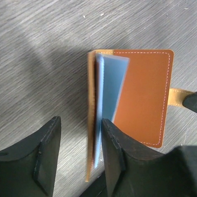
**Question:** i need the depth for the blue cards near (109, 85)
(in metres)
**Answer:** About 0.143 metres.

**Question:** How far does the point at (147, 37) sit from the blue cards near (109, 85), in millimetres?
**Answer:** About 124 millimetres.

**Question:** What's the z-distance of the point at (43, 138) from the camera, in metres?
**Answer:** About 0.094 metres.

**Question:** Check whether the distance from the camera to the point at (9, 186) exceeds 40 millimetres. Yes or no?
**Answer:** Yes.

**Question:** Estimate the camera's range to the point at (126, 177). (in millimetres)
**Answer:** About 63 millimetres.

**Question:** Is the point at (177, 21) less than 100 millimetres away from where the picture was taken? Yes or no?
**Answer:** No.

